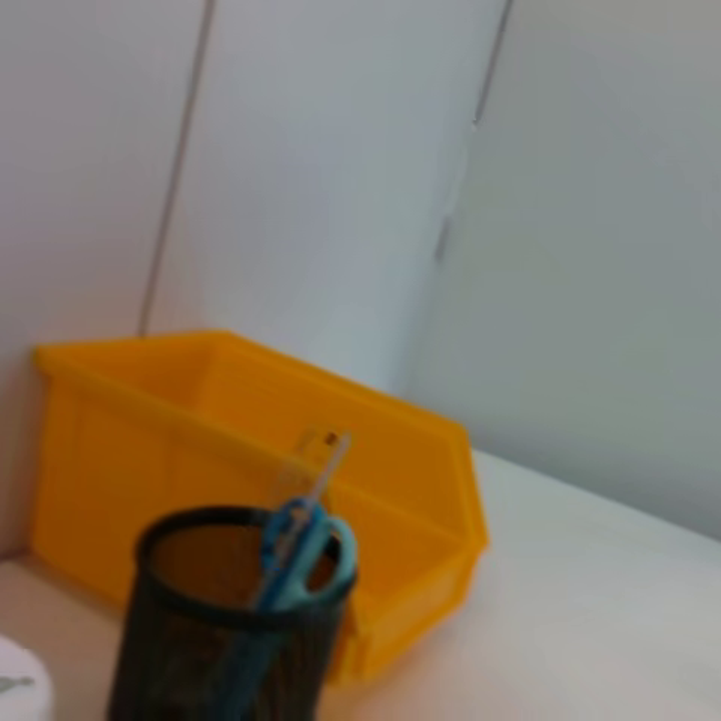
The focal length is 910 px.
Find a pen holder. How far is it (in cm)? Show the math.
Location: (227, 633)
Edges: (130, 604), (334, 640)
Size in pixels = sqrt((334 - 130)**2 + (640 - 604)**2) = 207 px
Actual size ~ 7.4 cm
Distance = focal length * actual size / size in pixels = 910 * 7.4 / 207 = 32.5 cm
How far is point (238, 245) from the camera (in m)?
0.585
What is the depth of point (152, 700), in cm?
32.4
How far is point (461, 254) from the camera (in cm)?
86.4
